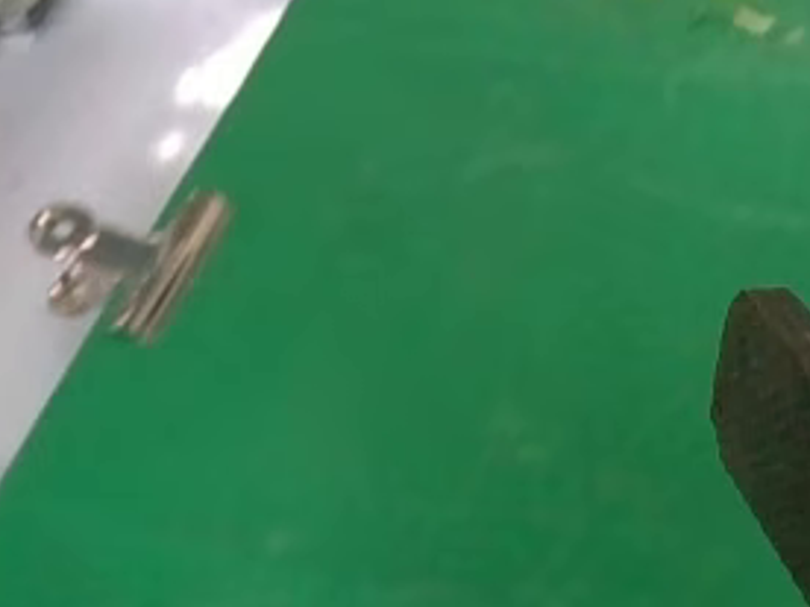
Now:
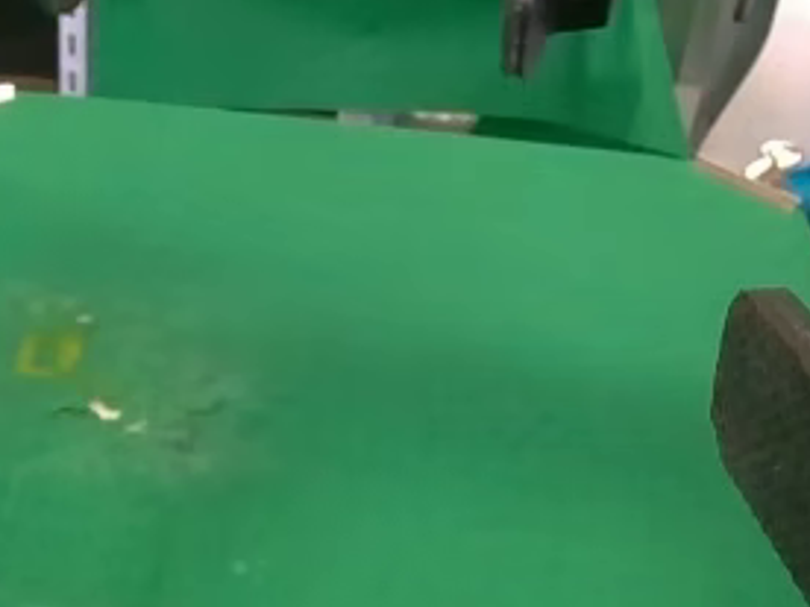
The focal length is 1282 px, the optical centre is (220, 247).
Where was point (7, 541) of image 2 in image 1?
[677, 145]
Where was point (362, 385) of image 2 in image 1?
out of view
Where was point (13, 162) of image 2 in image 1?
out of view
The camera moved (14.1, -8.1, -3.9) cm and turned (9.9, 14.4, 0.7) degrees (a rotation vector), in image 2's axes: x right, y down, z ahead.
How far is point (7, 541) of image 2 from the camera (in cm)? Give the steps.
In image 1: (677, 145)
Lens distortion: small
Corrected for the turn = (677, 145) rotated by (-9.9, -14.4, -0.7) degrees = (337, 364)
Disparity in x = 337 - 7 = 330 px
Pixels from centre = 337 - 220 = 117 px
Depth = (focal length * move right - pixels from centre * move ahead) / disparity = (1282 * 14.1 - 117 * (-3.9)) / 330 = (18076.2 - (-456.3)) / 330 = 18532.5 / 330 = 56.2 cm
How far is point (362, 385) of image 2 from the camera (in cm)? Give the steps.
In image 1: out of view, so can't triangulate
Depth by eye ≈ 66.1 cm
